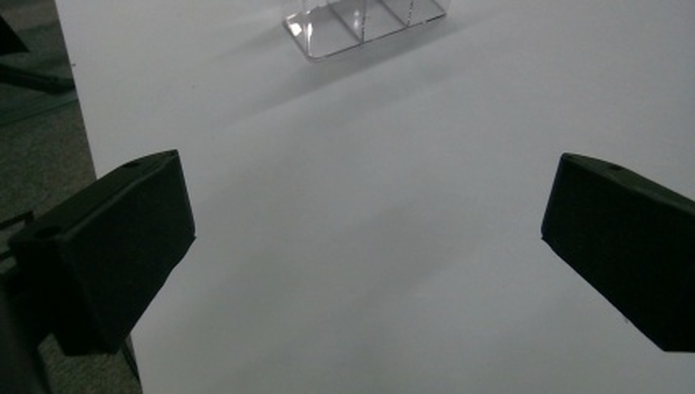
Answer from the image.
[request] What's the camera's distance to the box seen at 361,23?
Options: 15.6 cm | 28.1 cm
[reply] 28.1 cm
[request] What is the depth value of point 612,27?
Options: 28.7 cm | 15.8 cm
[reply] 28.7 cm
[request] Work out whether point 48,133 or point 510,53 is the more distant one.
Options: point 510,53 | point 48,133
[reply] point 48,133
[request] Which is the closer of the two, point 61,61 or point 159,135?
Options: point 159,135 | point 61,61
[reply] point 159,135
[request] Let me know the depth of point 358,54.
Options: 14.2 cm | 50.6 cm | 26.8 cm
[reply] 26.8 cm
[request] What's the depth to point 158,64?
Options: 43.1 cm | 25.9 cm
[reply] 25.9 cm
